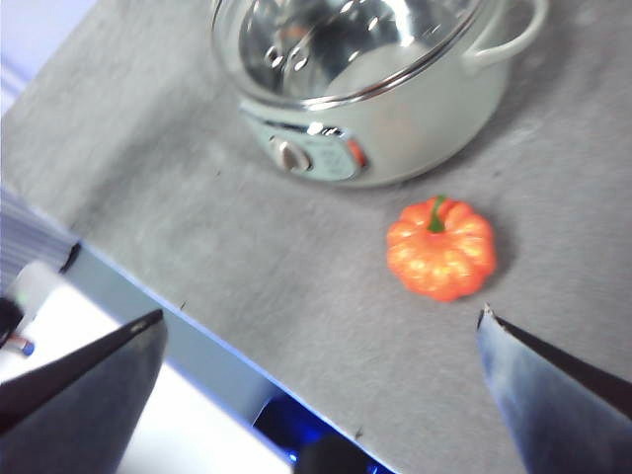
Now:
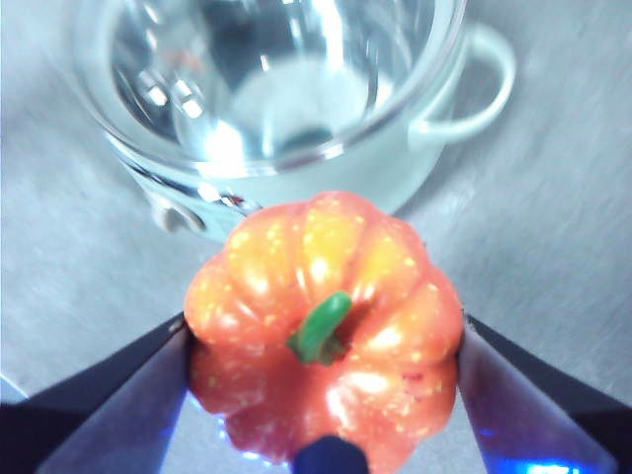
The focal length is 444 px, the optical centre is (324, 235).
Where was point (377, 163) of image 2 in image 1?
[441, 88]
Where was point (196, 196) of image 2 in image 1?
[304, 131]
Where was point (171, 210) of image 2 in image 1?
[287, 149]
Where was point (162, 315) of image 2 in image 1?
[282, 250]
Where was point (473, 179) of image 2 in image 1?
[537, 113]
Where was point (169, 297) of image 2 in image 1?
[287, 236]
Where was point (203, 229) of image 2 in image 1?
[311, 167]
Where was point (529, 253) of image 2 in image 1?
[595, 167]
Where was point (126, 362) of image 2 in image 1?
on the gripper
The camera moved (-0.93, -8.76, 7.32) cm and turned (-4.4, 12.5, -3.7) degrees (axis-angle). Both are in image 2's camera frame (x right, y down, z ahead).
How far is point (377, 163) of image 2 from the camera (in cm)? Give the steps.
Match in image 1: (441, 88)
Lens distortion: small
With the camera's turn undone = (441, 88) rotated by (4.4, -12.5, 3.7) degrees = (354, 60)
Shift in y = 60 − 163 = -103 px
Pixels from centre = 60 − 235 = -175 px
Depth = (focal length × move down − pixels from centre × move ahead) / shift = (444 × (-8.76) − (-175) × 7.32) / (-103) = (-3889.44 − (-1281)) / (-103) = -2608.44 / (-103) = 25.3 cm
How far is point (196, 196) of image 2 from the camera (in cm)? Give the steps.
Match in image 1: (304, 131)
Lens distortion: small
With the camera's turn undone = (304, 131) rotated by (4.4, -12.5, 3.7) degrees = (211, 86)
Shift in y = 86 − 196 = -110 px
Pixels from centre = 86 − 235 = -149 px
Depth = (focal length × move down − pixels from centre × move ahead) / shift = (444 × (-8.76) − (-149) × 7.32) / (-110) = (-3889.44 − (-1090.68)) / (-110) = -2798.76 / (-110) = 25.4 cm
